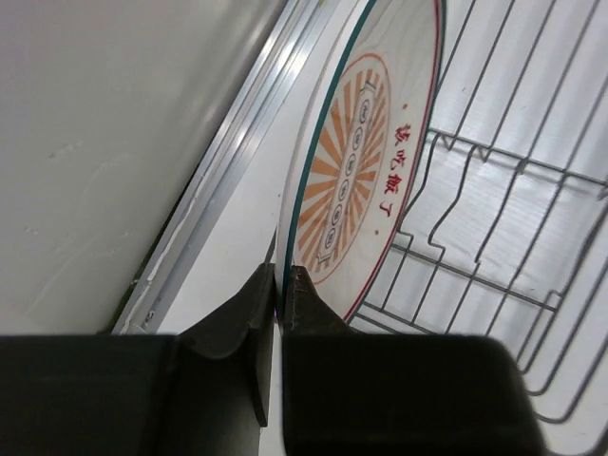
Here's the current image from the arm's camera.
- Camera distance of the surface at <355, 229> (mm)? Digits only.
= 213
- What's the depth to the plate at pixel <356, 161> (mm)? Digits only.
= 188
- I want to know how far the surface at <573, 53> is from the camera. Give it in mm. Digits only.
= 317
- Which is further off, the surface at <228, 109> or the surface at <299, 272>?
= surface at <228, 109>
- The surface at <201, 188> is less than 300 mm from camera, true? (yes/no)
= no
- What distance separates the surface at <377, 292> from the camera (mm)? Digits only.
= 369
